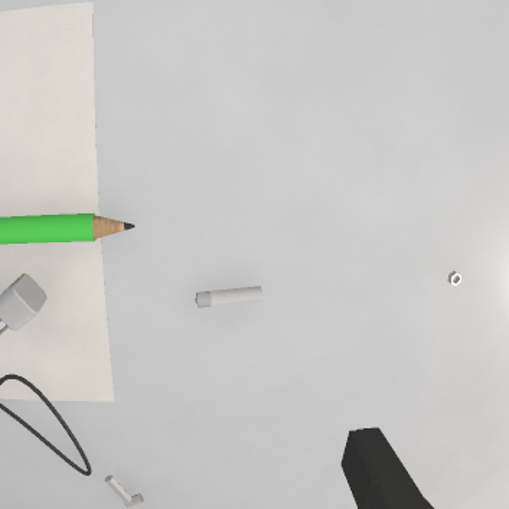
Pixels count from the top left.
- How much do the fingers need to go left or right to get in line with the plug?
A. 9 centimeters to the right
B. 9 centimeters to the left
- B
- How much do the fingers need to go left or right to get in line with the marker?
A. 8 centimeters to the left
B. 8 centimeters to the right
- A
- How much do the fingers need to go left or right to get in line with the battery?
A. 4 centimeters to the left
B. 4 centimeters to the right
- B
- How much do the fingers need to go left or right to get in line with the nut?
A. 22 centimeters to the right
B. 22 centimeters to the left
- A
- How much do the fingers need to go left or right to get in line with the hex key near (123, 493)?
A. 4 centimeters to the left
B. 4 centimeters to the right
- A
- The hex key near (123, 493): still ahead of the fingertips after they advance 8.4 centimeters in the direction they face?
A. No
B. Yes
- B
- What vertical jog, in the gripper's own frame, puts the fingertips in line with the hex key near (123, 493)?
A. 23 centimeters down
B. 23 centimeters up
- A
- How far to go forward till I'm level with the plug?
A. 17 centimeters
B. 10 centimeters
- A
